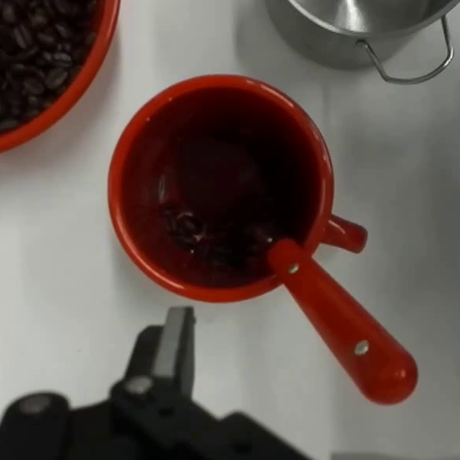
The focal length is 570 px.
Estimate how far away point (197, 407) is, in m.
0.113
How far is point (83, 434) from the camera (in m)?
0.111
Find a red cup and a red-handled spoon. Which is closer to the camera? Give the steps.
Red cup: pixel (217, 105), depth ≈ 25.2 cm
Red-handled spoon: pixel (373, 357), depth ≈ 16.4 cm
Compare the depths: 16.4 < 25.2
Closer: red-handled spoon
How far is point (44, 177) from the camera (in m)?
0.315
